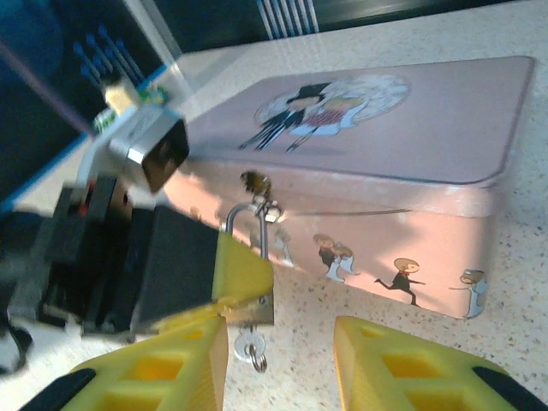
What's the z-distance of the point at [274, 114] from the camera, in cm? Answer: about 25.8 cm
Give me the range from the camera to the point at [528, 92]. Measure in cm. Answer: about 18.6 cm
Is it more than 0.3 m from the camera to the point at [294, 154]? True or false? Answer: false
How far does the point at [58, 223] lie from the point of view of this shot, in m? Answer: about 0.135 m
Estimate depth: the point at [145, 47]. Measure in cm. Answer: about 83.3 cm
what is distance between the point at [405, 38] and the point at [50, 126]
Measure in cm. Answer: about 70.3 cm
